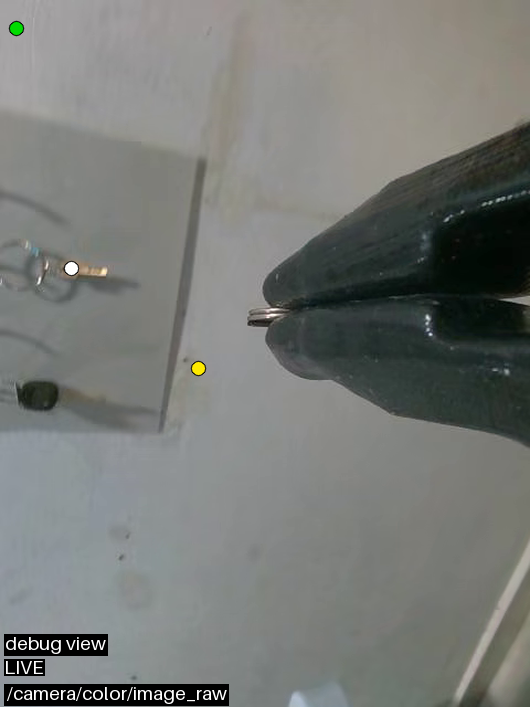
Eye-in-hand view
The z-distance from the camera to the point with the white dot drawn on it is forty centimetres.
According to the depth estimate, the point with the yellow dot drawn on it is forty-nine centimetres from the camera.
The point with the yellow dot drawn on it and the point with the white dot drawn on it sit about sixteen centimetres from each other.
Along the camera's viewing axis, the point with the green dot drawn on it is thirty-three centimetres out.
